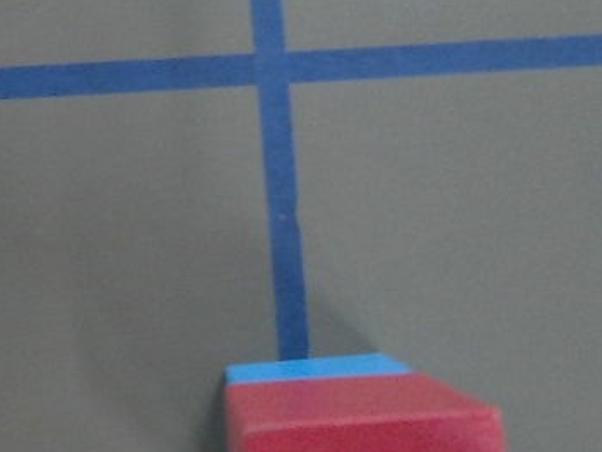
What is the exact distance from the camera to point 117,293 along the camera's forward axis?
244 millimetres

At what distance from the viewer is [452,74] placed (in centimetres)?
26.1

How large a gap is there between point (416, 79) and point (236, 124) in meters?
0.059

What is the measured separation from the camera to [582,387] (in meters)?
0.266

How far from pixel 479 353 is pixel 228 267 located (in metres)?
0.085

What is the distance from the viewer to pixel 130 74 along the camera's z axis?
0.807ft

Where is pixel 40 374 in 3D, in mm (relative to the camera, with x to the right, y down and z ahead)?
(-81, 46, 240)

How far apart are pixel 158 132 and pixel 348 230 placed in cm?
6.8

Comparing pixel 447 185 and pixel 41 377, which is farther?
pixel 447 185

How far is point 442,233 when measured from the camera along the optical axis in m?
0.260

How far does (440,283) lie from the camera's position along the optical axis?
0.260m

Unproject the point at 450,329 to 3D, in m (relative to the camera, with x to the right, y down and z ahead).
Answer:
(0.048, 0.033, 0.260)

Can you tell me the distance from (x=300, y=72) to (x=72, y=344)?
112 millimetres

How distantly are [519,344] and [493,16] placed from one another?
106 millimetres

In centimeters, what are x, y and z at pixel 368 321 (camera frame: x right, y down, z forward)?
(2.1, 3.0, 25.6)

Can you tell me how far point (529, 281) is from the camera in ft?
0.866

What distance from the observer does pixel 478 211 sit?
0.859ft

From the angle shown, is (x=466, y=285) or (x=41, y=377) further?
(x=466, y=285)

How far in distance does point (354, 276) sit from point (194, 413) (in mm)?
67

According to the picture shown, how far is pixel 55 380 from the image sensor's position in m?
0.241
